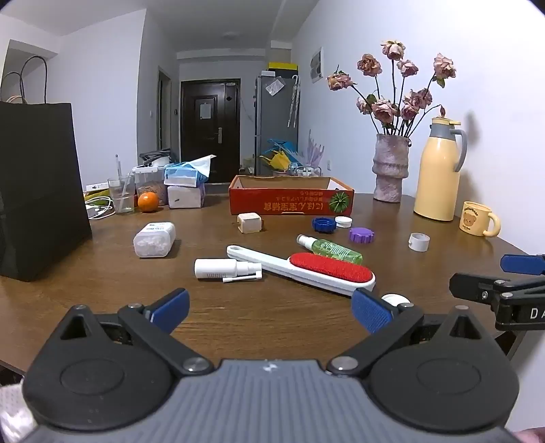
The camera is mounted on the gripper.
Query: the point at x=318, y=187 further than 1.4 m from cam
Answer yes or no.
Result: no
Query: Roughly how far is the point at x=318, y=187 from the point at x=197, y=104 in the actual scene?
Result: 4.47 m
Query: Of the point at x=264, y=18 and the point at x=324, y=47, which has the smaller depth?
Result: the point at x=324, y=47
